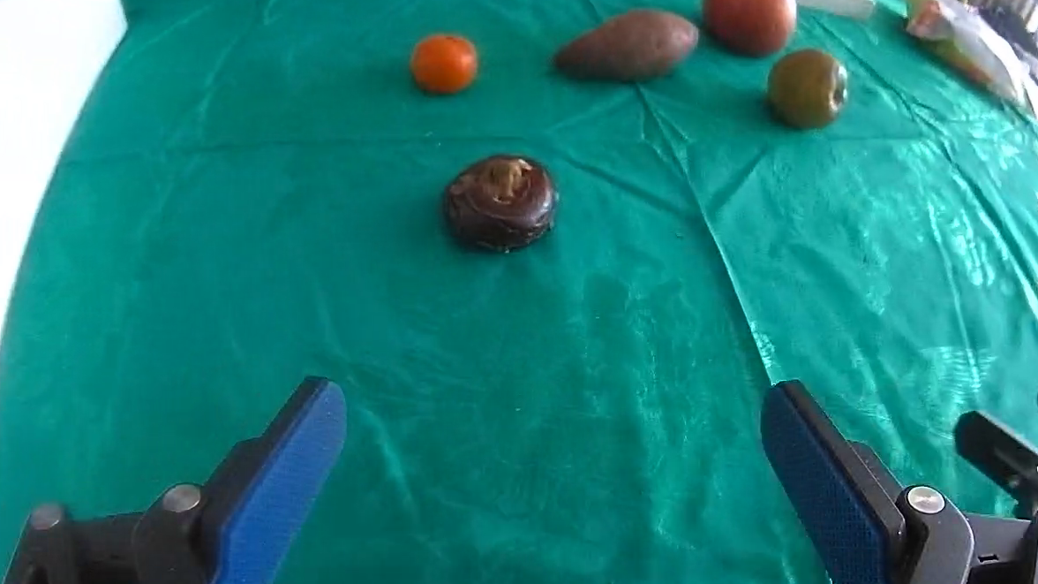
(1) To bring the green-brown apple toward the sweet potato, should the gripper drag it rightward in the image?
Solution: No
(2) If you ran np.flipud on the photo, which side would the green-brown apple appear on, left or right?
Solution: Right
(3) Hit the red round fruit at [749, 7] sideways toward the nearest side edge of the frame. Which way is that, left or right?
Solution: Right
